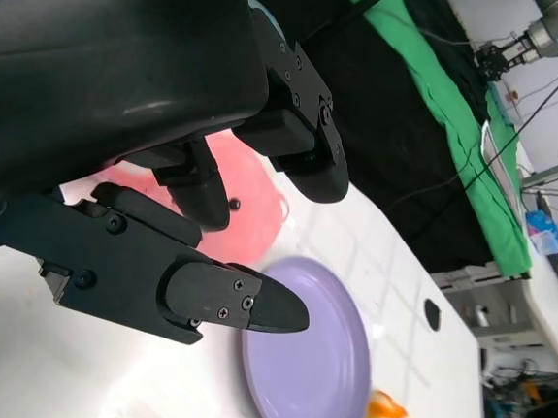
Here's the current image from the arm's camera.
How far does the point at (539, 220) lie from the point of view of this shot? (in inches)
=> Somewhere near 52.8 inches.
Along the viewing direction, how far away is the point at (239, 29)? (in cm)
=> Maybe 8.2 centimeters.
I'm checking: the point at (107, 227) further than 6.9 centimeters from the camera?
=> yes
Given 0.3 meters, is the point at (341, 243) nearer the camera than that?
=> no
